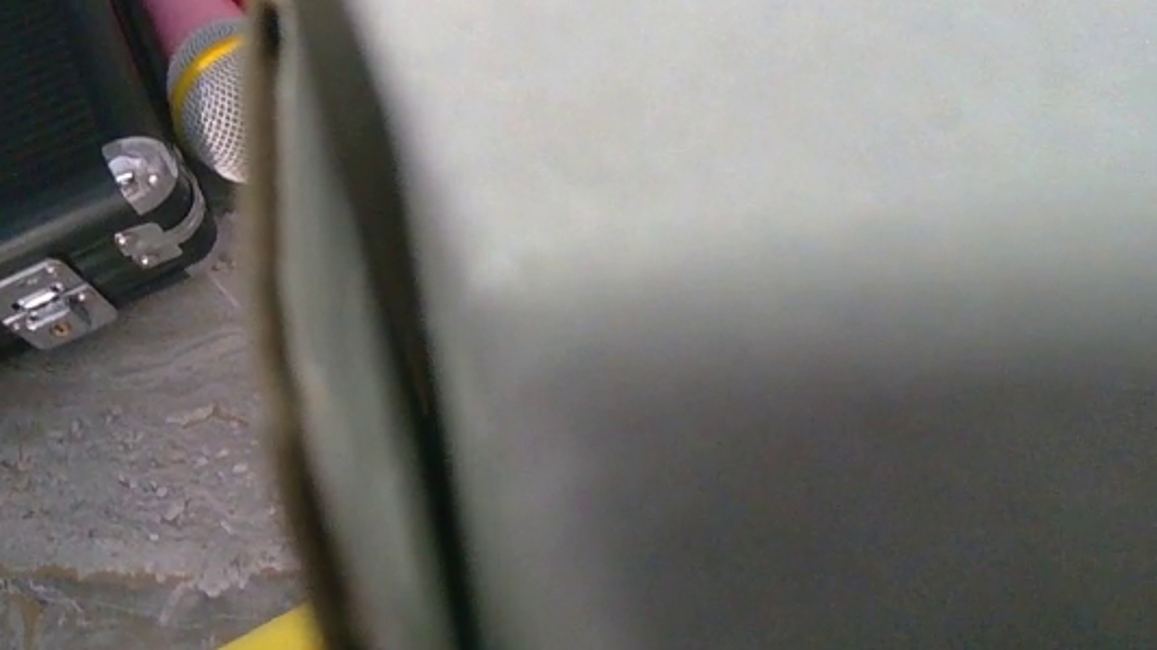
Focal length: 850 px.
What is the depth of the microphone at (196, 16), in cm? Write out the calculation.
Physical span ≈ 2.8 cm
Endpoints: (156, 32), (233, 3)
Span in pixels = √((233 − 156)² + (32 − 3)²) = 82 px
Distance from the camera = focal length × physical span ÷ span in pixels = 850 × 2.8 ÷ 82 = 29.0 cm
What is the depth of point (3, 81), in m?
0.246
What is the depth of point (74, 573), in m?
0.250
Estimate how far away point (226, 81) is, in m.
0.263
